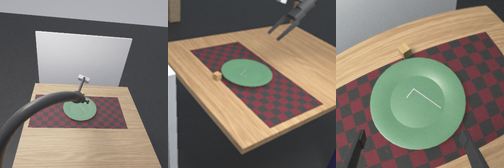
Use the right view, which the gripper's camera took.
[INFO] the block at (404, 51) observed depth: 0.385 m
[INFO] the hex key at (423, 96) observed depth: 0.354 m
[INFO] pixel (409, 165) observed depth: 0.291 m
